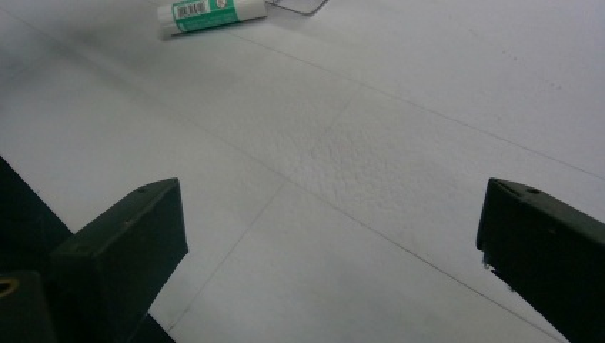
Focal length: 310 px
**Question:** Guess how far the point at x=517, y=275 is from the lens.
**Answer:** From the viewpoint of this photo, the point at x=517, y=275 is 3.1 in away.

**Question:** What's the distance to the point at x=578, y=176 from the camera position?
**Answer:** The photo places the point at x=578, y=176 at a depth of 6.8 in.

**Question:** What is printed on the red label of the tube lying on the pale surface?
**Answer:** The label is green, not red.

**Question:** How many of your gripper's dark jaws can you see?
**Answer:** Two.

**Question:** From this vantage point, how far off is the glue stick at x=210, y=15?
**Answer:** Relative to the camera, the glue stick at x=210, y=15 sits at a depth of 10.8 in.

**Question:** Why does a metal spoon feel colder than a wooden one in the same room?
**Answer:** Metal conducts heat away from your hand faster than wood does.

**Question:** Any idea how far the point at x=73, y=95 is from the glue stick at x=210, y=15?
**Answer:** In the real scene, the point at x=73, y=95 and the glue stick at x=210, y=15 are separated by 5.6 in, point to point.

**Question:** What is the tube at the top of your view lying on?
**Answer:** It is lying on a white surface marked with thin lines.

